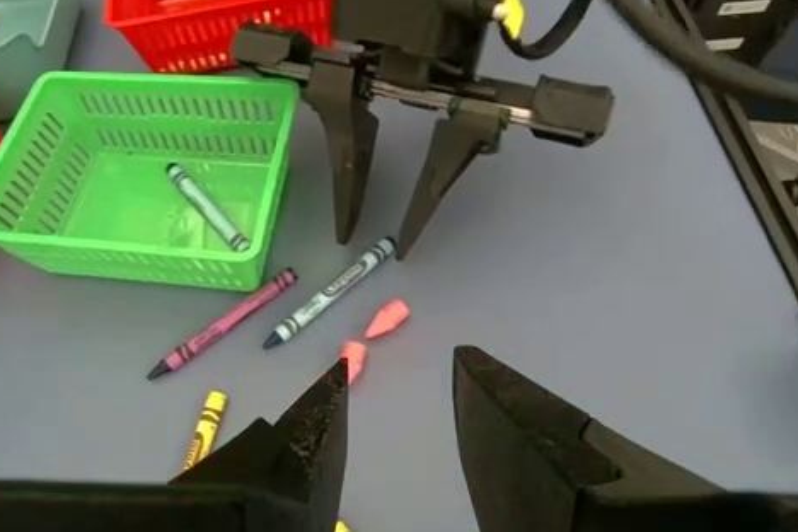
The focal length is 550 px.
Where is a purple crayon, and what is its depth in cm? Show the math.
Location: (283, 280)
Edges: (149, 379), (295, 272)
Size in the image = sqrt((295 - 149)**2 + (379 - 272)**2) = 181 px
Physical size ~ 9.1 cm
Distance = focal length * physical size / size in the image = 550 * 9.1 / 181 = 27.7 cm
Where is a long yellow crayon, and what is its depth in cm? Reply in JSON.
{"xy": [219, 399], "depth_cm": 26.2}
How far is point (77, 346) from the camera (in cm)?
29.0
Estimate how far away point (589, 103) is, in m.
0.227
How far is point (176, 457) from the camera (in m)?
0.258
